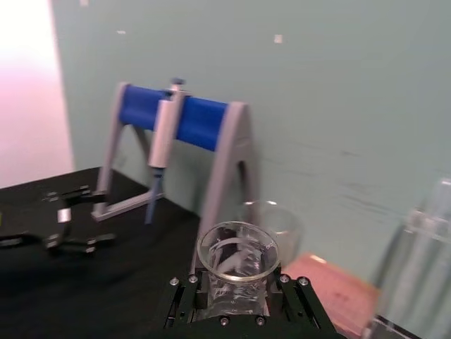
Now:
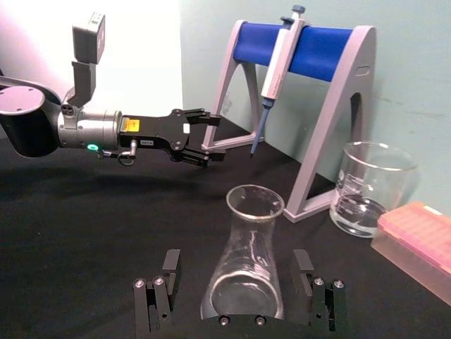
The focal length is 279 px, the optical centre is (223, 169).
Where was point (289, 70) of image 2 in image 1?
[176, 138]
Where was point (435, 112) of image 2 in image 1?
[307, 171]
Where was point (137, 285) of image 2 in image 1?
out of view
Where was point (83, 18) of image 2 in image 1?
out of view
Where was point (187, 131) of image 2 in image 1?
[64, 219]
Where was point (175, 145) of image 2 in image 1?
[49, 240]
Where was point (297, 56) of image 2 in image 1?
[183, 125]
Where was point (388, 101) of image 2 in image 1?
[270, 161]
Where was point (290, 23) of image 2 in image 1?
[171, 95]
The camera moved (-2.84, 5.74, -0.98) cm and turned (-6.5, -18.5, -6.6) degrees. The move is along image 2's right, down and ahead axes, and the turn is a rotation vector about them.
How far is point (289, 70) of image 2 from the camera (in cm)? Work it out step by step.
Same point in image 1: (176, 138)
Lens distortion: small
With the camera's turn undone = (176, 138) rotated by (6.5, 18.5, 6.6) degrees = (273, 105)
Shift in y = 105 - 70 = 35 px
Pixels from centre = 105 - 169 = -64 px
Depth = (focal length × move down - pixels from centre × move ahead) / shift = (279 × 5.74 - (-64) × (-0.98)) / 35 = (1601.46 - 62.72) / 35 = 1538.74 / 35 = 44.0 cm
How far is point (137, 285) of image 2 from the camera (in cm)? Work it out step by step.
Same point in image 1: out of view, so can't triangulate
Depth ≈ 13.7 cm
